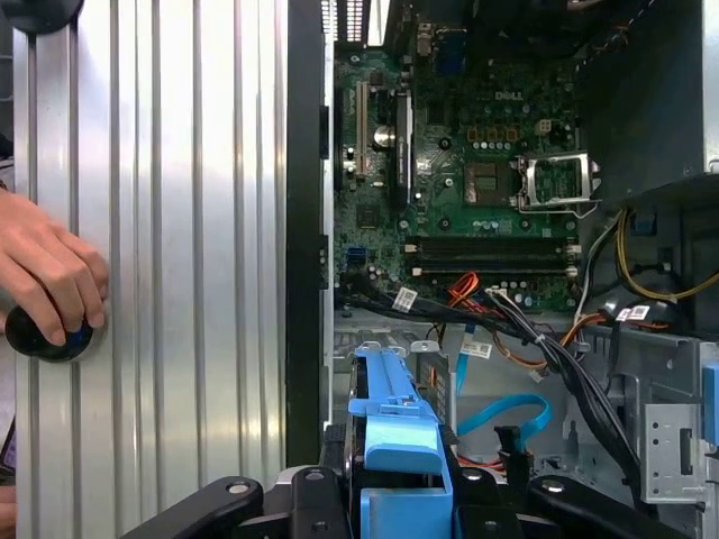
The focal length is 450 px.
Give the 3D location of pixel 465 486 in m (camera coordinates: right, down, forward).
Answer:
(0.027, 0.052, 0.108)

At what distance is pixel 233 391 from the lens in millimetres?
424

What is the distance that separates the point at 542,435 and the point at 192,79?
1.583 ft

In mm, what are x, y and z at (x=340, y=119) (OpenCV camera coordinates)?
(-14, -141, 405)

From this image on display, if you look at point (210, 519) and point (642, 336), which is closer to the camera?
point (210, 519)

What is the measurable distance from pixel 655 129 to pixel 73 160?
50.2cm

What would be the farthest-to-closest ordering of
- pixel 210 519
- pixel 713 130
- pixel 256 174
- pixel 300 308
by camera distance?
pixel 256 174 > pixel 713 130 > pixel 300 308 > pixel 210 519

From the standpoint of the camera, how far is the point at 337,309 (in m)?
0.412

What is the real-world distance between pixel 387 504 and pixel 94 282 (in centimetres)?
39.3

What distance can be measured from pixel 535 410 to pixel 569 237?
0.168 m

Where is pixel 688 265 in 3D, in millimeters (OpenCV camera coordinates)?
(315, -8, 419)

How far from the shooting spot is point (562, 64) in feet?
1.374

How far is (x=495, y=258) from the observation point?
0.402 metres

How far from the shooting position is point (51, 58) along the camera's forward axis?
0.429m

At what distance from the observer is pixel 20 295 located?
0.349 meters

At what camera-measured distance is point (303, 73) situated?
254 millimetres

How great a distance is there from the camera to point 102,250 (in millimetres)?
423

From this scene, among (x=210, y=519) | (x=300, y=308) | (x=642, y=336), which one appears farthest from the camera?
(x=642, y=336)

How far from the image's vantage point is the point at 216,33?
0.432m

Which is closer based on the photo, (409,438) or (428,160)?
(409,438)

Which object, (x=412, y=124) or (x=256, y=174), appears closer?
(x=412, y=124)

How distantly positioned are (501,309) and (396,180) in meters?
0.134

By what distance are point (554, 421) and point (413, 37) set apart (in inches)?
14.86
